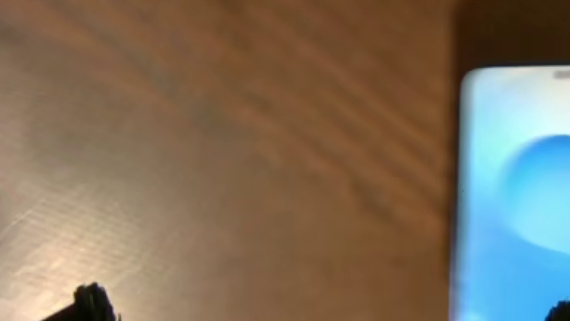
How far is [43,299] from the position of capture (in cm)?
21.5

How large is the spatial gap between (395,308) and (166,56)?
0.17 metres

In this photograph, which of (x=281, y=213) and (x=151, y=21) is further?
(x=281, y=213)

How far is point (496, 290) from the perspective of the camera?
184mm

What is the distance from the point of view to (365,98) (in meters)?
0.21

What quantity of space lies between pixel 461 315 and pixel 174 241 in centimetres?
12.7

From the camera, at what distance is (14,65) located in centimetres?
18.2

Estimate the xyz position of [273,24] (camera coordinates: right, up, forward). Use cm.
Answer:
(-0.4, 5.5, 19.6)

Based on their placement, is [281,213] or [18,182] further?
[281,213]

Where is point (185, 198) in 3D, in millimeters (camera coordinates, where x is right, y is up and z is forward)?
(-42, -17, 212)

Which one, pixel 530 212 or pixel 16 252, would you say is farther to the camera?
pixel 16 252

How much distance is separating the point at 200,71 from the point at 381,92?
0.08 meters

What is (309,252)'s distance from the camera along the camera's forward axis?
0.769ft

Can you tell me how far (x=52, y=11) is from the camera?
179 mm

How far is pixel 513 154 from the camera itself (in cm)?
17.1

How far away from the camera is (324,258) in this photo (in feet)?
0.78

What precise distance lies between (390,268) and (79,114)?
0.535 feet

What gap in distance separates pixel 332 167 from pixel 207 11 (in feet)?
0.28

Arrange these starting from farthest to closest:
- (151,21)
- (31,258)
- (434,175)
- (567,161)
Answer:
(434,175)
(31,258)
(151,21)
(567,161)

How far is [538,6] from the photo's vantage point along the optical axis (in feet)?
0.71

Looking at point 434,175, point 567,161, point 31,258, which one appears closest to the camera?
point 567,161

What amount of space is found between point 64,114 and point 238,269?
100mm

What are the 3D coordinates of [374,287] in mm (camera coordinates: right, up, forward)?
(48, -67, 250)
